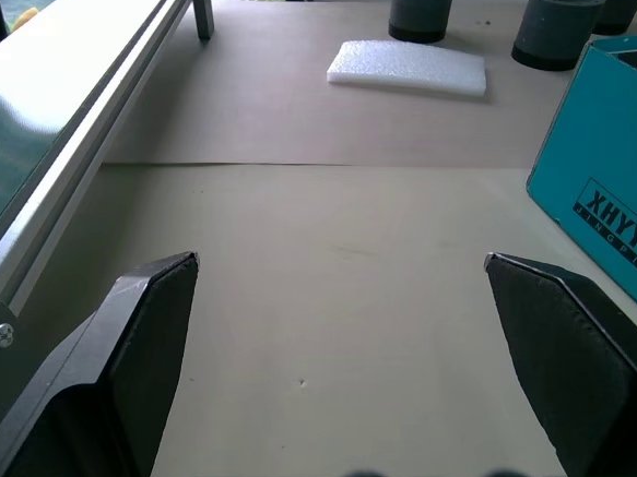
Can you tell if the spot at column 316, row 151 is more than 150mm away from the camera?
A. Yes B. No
A
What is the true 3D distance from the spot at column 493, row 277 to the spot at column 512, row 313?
1.2cm
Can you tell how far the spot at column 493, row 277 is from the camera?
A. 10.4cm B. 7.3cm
A
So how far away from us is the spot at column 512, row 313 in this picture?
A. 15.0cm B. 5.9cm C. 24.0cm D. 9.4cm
D
